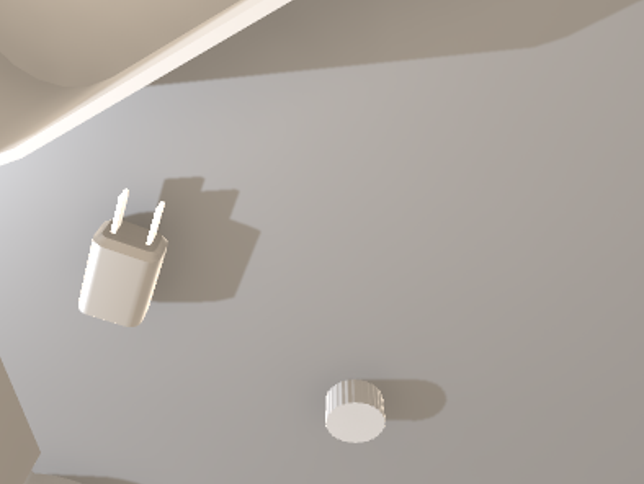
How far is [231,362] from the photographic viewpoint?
235 millimetres

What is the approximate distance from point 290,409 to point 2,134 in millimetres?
170

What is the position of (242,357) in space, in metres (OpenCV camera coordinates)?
(-0.034, 0.050, 0.234)

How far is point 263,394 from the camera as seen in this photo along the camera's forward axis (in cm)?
24.5

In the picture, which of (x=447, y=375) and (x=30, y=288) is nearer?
(x=30, y=288)

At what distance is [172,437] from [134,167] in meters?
0.142

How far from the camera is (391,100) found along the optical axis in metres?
0.173

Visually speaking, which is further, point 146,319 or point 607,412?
point 607,412

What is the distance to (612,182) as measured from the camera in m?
0.187

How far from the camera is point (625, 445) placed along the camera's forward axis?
0.846 feet

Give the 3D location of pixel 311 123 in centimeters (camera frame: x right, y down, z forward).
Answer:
(-0.4, -4.0, 17.8)

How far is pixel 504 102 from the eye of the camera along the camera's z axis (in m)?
0.173

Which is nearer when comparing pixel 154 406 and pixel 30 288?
pixel 30 288

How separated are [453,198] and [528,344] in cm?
7.8

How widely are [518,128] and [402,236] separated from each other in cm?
5.5

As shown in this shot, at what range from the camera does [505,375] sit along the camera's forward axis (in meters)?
0.236

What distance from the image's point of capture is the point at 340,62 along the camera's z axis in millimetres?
167
